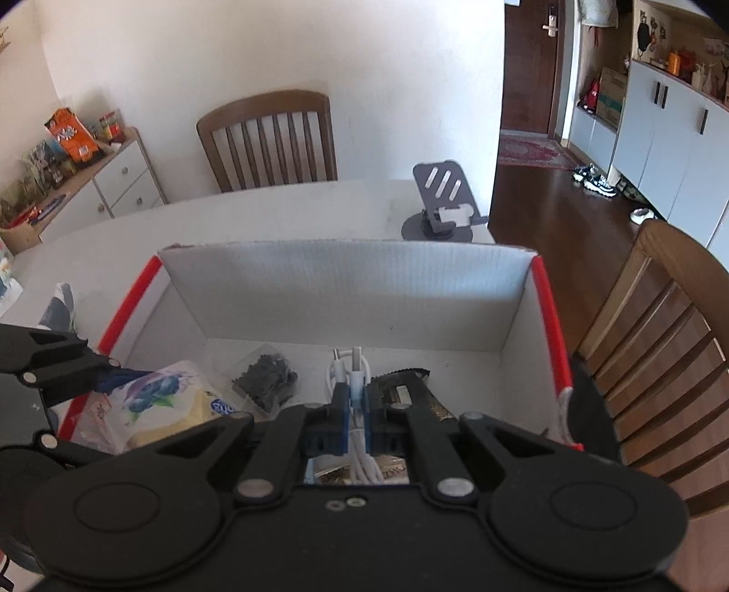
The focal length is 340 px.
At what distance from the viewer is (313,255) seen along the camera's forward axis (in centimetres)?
21.7

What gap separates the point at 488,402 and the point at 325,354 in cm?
13.8

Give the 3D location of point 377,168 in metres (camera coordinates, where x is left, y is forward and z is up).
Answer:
(-0.066, 1.111, 0.500)

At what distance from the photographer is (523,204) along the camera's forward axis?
1684 mm

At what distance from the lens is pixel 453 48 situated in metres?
0.76

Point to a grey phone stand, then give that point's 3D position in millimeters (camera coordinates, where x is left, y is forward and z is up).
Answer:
(444,201), at (-88, 322, 112)

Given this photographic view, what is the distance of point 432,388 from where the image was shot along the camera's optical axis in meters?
0.25

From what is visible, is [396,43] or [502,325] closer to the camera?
[502,325]

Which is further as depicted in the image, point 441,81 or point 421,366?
point 441,81

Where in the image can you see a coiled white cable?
(353,369)

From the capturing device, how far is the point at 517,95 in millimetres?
2105

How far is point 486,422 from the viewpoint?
8.2 centimetres

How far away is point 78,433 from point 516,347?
0.29m

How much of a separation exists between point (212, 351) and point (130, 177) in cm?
106.1

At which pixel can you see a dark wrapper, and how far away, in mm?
[410, 390], 221 mm

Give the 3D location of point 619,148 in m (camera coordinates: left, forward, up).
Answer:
(-1.708, 1.524, 1.069)

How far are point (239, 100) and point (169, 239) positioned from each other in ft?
2.34

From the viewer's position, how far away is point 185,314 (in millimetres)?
273

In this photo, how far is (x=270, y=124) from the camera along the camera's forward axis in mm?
968

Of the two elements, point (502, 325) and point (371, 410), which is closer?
point (371, 410)
